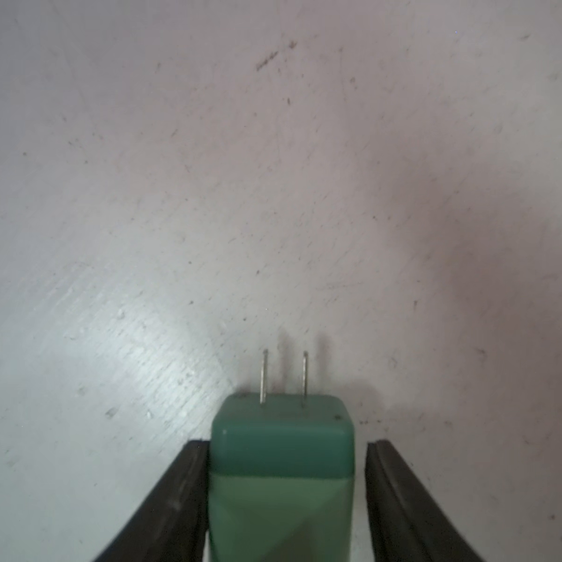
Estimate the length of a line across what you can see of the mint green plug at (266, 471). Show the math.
Physical span ≈ 3.7 cm
Opposite edges: (208, 471), (354, 471)
Span in pixels = 354 - 208 = 146 px
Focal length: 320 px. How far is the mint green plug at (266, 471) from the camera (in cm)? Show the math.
Depth = focal length · physical span / span in pixels = 320 · 3.7 / 146 = 8.1 cm
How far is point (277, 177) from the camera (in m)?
0.114
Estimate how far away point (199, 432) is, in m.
0.107
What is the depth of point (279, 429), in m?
0.081
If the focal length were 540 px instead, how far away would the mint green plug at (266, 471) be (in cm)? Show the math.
Depth = focal length · physical span / span in pixels = 540 · 3.7 / 146 = 13.7 cm
